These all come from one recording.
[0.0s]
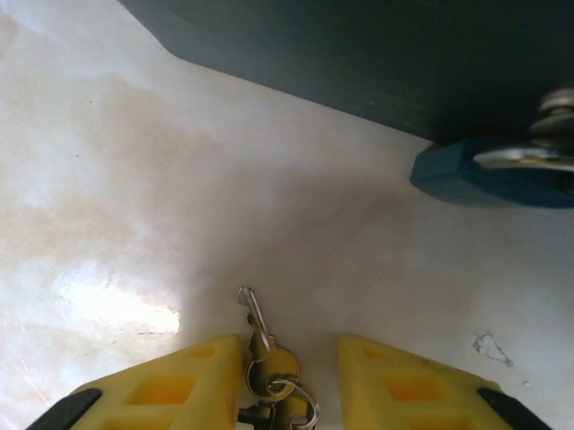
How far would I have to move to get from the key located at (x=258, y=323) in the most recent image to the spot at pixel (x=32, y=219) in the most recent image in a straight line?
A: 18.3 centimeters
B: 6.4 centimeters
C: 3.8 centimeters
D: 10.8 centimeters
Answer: B
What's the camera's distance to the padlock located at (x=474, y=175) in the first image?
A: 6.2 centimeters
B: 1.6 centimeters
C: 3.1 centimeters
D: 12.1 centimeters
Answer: A
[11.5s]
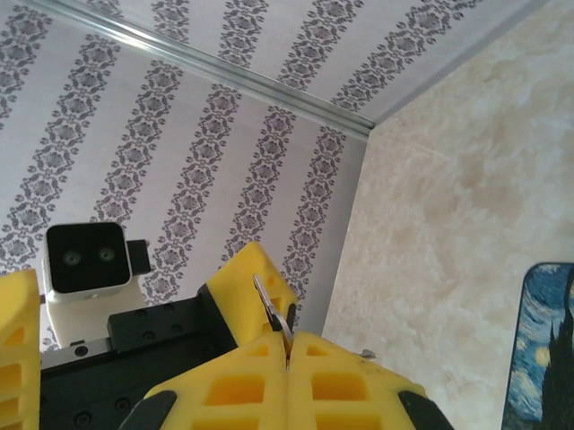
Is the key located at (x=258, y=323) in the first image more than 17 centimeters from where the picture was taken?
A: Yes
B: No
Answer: B
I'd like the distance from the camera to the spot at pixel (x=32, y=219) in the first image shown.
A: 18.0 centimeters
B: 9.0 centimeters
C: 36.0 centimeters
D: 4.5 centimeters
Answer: B
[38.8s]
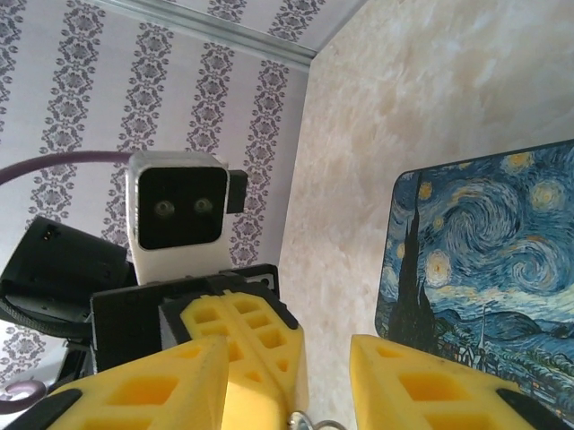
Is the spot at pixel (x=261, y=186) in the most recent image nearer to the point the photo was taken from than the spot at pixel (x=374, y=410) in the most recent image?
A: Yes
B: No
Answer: B
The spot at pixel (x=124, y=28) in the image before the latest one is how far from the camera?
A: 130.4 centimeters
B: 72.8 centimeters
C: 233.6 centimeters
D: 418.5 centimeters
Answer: B
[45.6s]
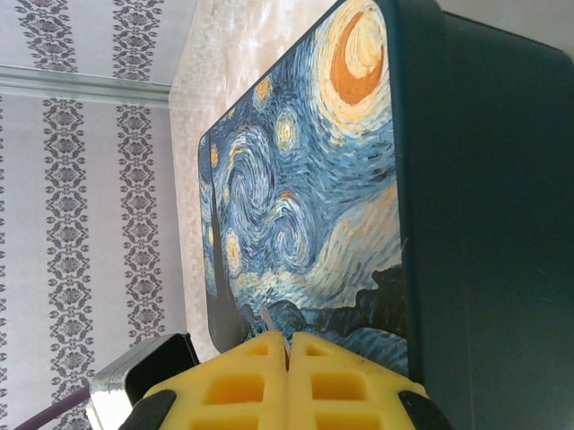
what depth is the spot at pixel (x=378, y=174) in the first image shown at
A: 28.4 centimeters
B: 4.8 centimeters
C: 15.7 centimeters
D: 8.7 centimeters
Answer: D
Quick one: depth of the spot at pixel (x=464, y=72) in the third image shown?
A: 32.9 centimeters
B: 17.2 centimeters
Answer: A
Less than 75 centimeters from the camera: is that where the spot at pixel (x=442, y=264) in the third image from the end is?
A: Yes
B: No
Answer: A
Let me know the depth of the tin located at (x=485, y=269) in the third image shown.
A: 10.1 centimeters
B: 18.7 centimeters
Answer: B
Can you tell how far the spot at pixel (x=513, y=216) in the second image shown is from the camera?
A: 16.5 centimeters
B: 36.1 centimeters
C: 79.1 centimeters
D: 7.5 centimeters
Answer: B
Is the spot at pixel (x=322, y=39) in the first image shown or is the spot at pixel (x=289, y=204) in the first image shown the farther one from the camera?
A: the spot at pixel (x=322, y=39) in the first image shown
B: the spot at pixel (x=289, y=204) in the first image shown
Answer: B
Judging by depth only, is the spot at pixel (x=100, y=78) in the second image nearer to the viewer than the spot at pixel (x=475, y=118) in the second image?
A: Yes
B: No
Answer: B
